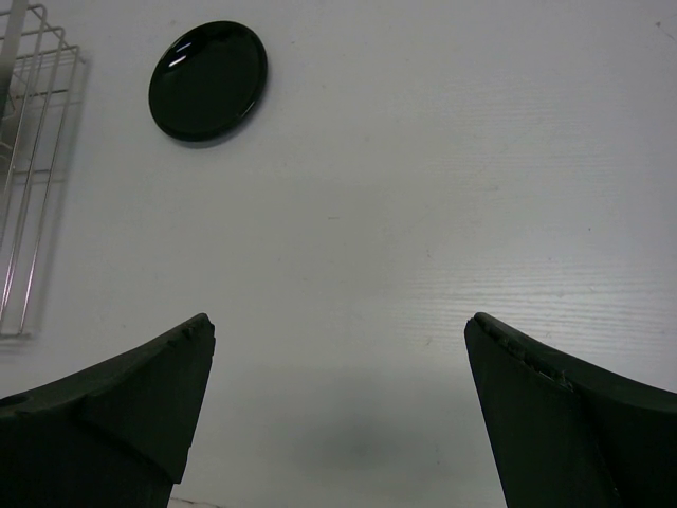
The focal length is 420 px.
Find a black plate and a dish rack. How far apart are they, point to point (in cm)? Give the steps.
Black plate: at (207, 82), depth ≈ 46.8 cm
Dish rack: at (40, 66), depth ≈ 55.6 cm
Offset in the image plane ≈ 25.9 cm
Depth offset = 55.6 - 46.8 = 8.8 cm
Distance = √(offset in the image plane² + depth offset²) = √(25.9² + 8.8²) = 27.4 cm
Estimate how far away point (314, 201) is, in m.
0.41
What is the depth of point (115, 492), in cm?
8.5
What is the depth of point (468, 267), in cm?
35.8
